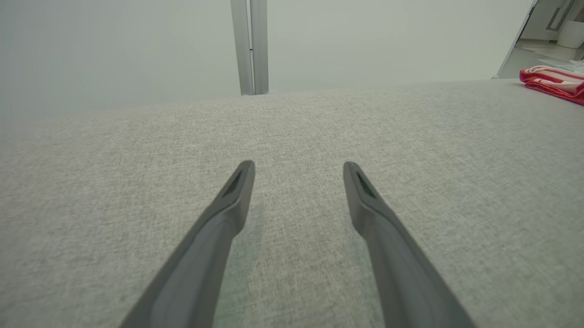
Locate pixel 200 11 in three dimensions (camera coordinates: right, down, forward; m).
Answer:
(-0.188, -0.301, 0.450)

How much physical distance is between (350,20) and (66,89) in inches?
25.97

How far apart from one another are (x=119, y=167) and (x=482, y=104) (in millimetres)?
353

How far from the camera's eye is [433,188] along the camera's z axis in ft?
0.430

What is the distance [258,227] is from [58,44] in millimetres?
573

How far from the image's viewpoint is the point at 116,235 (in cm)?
10.1

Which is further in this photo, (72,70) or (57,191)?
(72,70)

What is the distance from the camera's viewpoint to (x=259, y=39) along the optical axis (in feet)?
1.701

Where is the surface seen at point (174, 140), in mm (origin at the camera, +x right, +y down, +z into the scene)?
(-88, -13, 166)

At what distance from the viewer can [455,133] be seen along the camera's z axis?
0.186 m

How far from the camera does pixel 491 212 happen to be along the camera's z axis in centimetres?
11.8

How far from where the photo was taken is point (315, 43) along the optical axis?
1.843 feet

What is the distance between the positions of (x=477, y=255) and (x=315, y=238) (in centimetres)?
7.4

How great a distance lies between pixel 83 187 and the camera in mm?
124

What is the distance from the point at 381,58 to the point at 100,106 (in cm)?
73.3

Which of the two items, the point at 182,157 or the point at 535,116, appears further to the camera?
the point at 535,116

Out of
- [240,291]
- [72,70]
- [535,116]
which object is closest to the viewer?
[240,291]

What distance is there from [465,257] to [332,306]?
66mm

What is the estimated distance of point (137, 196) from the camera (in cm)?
12.0

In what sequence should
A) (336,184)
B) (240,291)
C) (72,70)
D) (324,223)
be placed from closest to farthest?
(240,291)
(324,223)
(336,184)
(72,70)

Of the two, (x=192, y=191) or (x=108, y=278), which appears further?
(x=192, y=191)

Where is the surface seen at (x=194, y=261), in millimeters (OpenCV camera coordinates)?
(-28, 30, 62)

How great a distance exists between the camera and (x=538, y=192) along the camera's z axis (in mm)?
131
